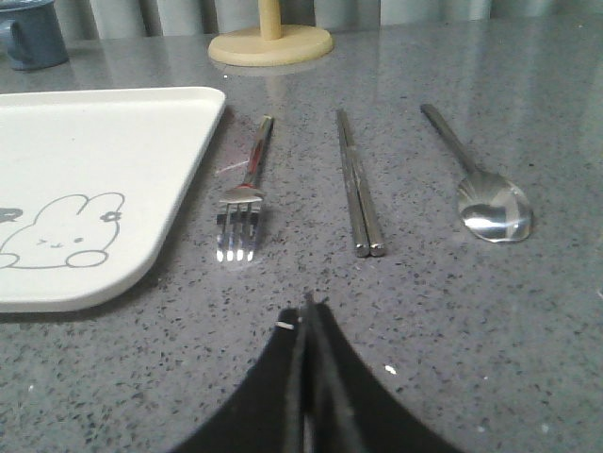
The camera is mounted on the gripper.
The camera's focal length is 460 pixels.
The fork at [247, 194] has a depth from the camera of 9.8 inches.
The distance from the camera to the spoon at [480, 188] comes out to 10.3 inches.
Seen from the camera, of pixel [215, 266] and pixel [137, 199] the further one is pixel [137, 199].
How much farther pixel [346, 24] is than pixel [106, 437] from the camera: 19.4 inches.
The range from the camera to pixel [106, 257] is 9.2 inches.
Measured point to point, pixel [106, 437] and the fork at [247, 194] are 5.2 inches apart.
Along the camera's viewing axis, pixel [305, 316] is 4.2 inches out.
